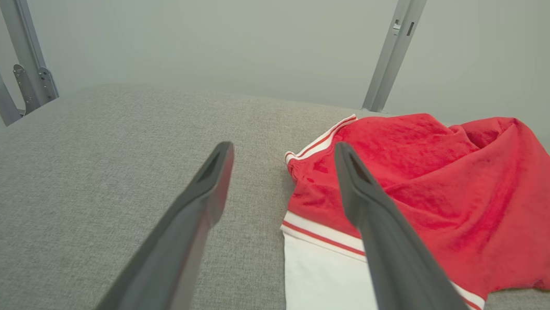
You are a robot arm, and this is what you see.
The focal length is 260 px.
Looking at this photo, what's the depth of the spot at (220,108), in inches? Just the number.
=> 15.2
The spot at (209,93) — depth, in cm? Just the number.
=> 43.5
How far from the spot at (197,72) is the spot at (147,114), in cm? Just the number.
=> 42.3
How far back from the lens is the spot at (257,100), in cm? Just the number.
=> 44.1
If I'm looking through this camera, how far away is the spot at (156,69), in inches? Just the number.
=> 28.3
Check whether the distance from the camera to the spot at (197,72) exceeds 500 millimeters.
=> yes
